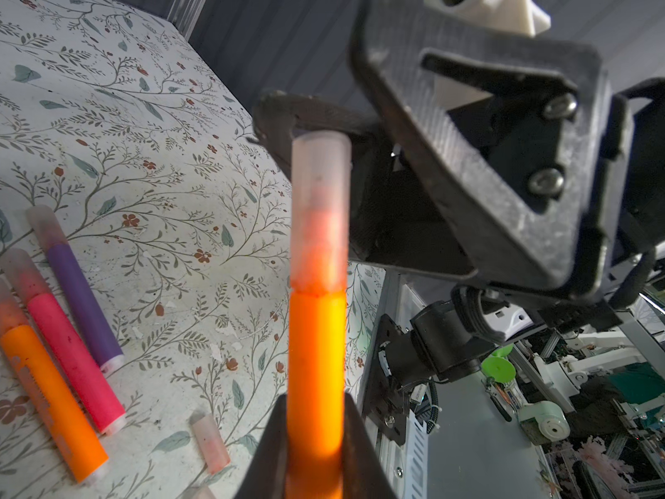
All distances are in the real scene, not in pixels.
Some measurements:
A straight line from the spot at pixel (564, 95) to the spot at pixel (173, 308) would be 0.280 m long.
Looking through the camera, the spot at pixel (545, 184) is about 0.081 m away.
Of the spot at pixel (184, 387) and the spot at pixel (460, 139), the one with the larger depth is the spot at pixel (184, 387).
Checking the spot at pixel (50, 390) against the spot at pixel (173, 308), the one with less depth is the spot at pixel (50, 390).
From the lens, the spot at pixel (564, 95) is about 0.081 m away.
